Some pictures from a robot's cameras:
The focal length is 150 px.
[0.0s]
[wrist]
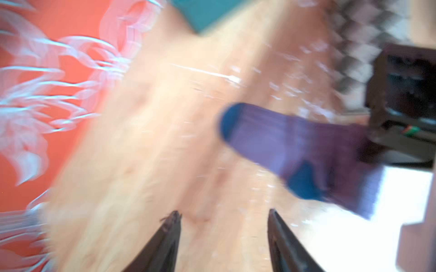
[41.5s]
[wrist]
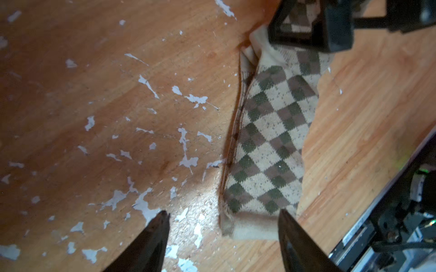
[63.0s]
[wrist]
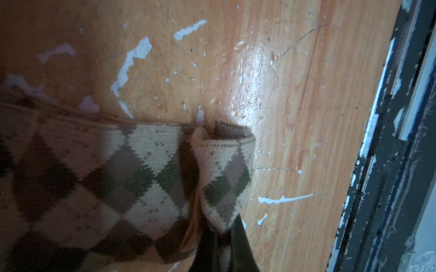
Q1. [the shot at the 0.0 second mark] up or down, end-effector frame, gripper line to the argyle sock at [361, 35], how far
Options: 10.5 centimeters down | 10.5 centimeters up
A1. 10.5 centimeters up

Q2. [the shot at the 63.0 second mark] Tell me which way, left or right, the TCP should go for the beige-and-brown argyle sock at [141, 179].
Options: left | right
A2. left

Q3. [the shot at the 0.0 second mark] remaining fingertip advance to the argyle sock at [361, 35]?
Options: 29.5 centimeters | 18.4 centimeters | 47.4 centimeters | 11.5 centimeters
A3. 18.4 centimeters

